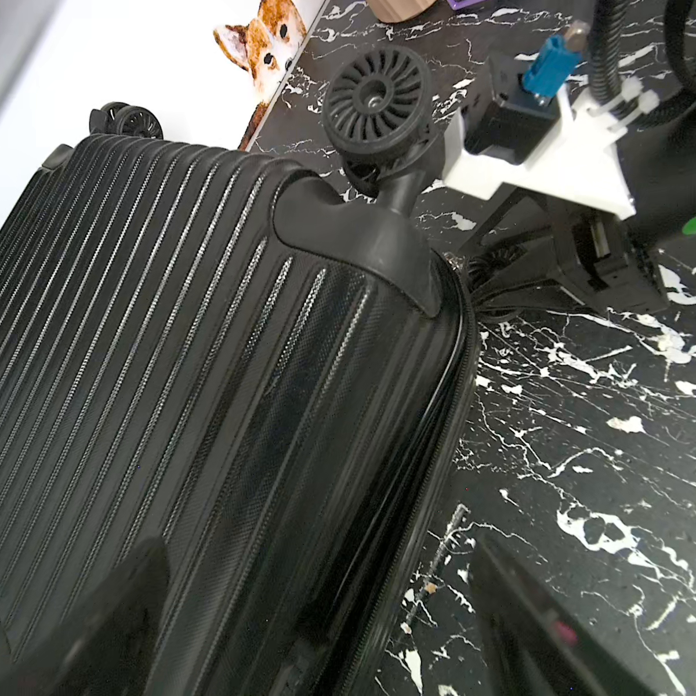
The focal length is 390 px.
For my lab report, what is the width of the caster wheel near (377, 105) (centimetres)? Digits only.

4.8

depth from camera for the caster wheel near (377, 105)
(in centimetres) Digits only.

16.3

